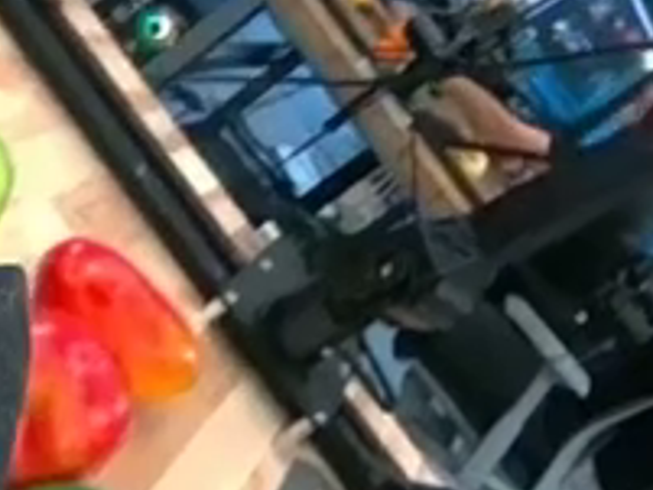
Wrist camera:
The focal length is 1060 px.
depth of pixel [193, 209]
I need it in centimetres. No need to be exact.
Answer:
83
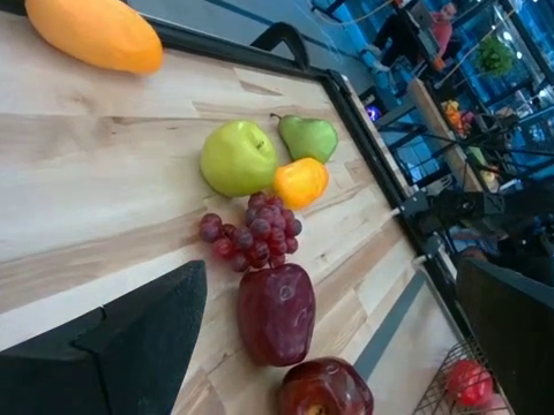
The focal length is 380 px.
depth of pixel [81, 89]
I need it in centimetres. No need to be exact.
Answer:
32
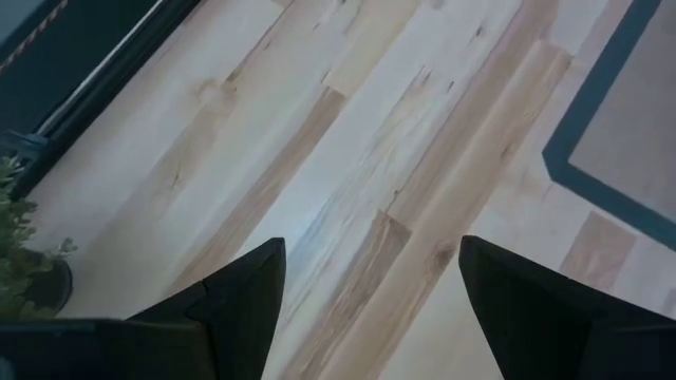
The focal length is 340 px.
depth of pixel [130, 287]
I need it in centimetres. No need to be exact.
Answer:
33
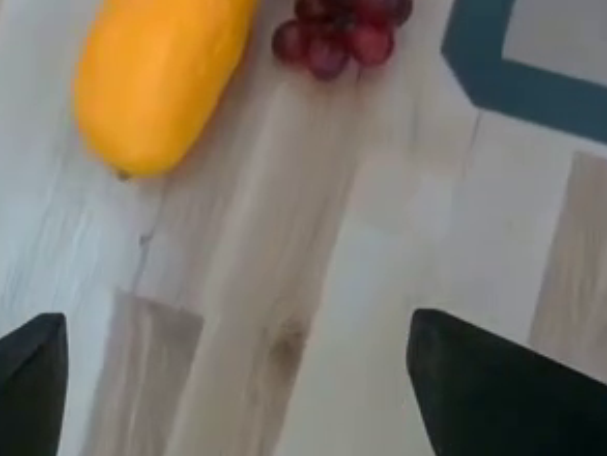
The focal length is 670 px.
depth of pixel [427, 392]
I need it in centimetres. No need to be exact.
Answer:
10
